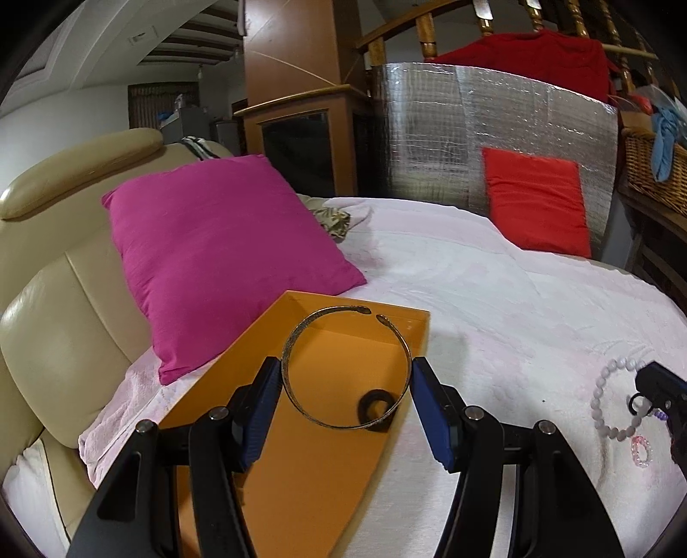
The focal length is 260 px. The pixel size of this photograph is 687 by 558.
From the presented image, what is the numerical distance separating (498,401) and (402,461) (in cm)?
12.8

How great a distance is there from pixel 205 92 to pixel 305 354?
18.420 feet

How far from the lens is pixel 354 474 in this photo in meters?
0.197

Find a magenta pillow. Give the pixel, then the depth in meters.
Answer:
(223, 253), 0.339 meters

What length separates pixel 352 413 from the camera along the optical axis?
0.254 meters

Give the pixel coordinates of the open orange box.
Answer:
(275, 429)

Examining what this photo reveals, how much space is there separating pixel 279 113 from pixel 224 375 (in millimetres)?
863

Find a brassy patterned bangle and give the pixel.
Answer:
(345, 369)

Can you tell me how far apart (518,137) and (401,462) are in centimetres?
105.2

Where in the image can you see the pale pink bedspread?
(493, 309)

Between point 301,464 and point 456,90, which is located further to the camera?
point 456,90

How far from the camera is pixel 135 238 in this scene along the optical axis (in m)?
0.294

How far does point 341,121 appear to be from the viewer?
2.321ft

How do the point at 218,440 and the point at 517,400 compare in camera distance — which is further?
the point at 517,400

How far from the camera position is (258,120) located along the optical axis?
0.772 metres

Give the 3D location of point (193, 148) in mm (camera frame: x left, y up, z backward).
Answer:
(470, 461, -641)

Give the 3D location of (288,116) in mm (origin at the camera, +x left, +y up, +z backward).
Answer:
(185, 610, -740)

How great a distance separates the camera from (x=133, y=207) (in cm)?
30.4

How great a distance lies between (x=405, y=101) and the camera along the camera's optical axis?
0.765 m

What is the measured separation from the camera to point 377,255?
0.575 m

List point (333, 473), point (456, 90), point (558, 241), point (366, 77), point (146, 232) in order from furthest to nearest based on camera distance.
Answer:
1. point (366, 77)
2. point (456, 90)
3. point (558, 241)
4. point (146, 232)
5. point (333, 473)
